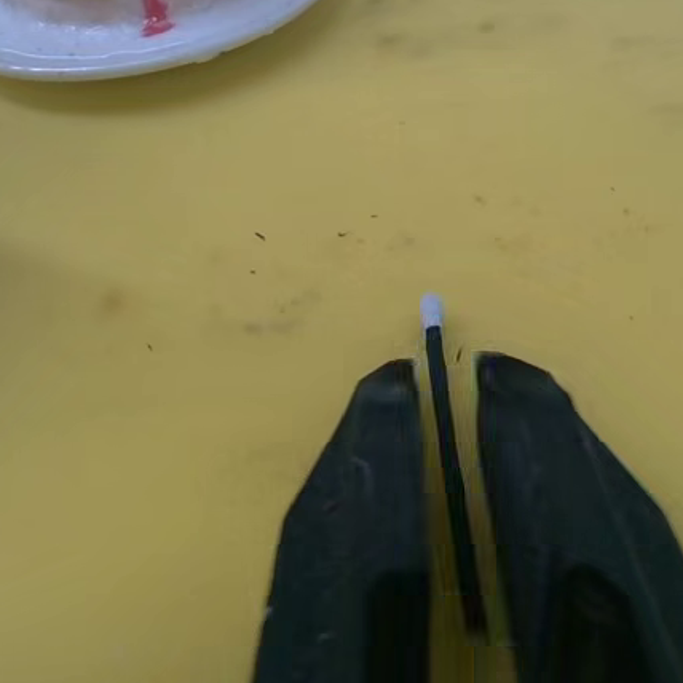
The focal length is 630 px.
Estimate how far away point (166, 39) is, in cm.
15.7
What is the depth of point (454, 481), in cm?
9.4
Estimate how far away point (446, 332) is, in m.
0.115
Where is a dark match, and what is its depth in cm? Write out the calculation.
Position in the image: (436, 350)
Edges: (427, 296), (476, 635)
Size in pixels = √((476 - 427)² + (635 - 296)²) = 343 px
Actual size ≈ 5.8 cm
Depth = focal length · actual size / size in pixels = 630 · 5.8 / 343 = 10.7 cm
